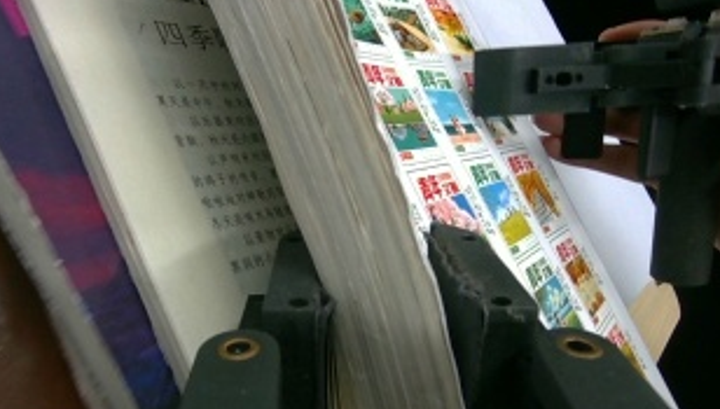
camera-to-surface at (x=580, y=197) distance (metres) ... 0.343
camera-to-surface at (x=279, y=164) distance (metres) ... 0.085
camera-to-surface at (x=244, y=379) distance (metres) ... 0.061
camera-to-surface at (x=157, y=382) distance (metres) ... 0.077
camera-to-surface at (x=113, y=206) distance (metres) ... 0.079
